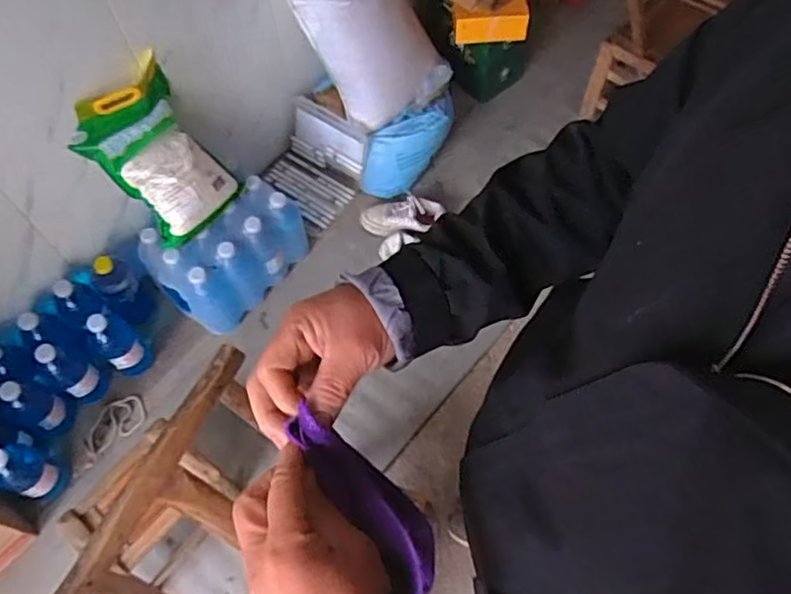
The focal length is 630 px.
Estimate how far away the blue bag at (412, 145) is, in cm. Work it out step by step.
Edge pixels: (448, 91), (365, 194)
Physical span ≈ 39.7 cm
Apparent span = √((448 - 365)² + (194 - 91)²) = 132 px
Distance = focal length · physical span / apparent span = 630 · 39.7 / 132 = 189.5 cm
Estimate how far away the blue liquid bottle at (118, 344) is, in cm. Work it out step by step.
Edge pixels: (92, 313), (143, 371)
Physical span ≈ 19.9 cm
Apparent span = √((143 - 92)² + (371 - 313)²) = 77 px
Distance = focal length · physical span / apparent span = 630 · 19.9 / 77 = 162.8 cm
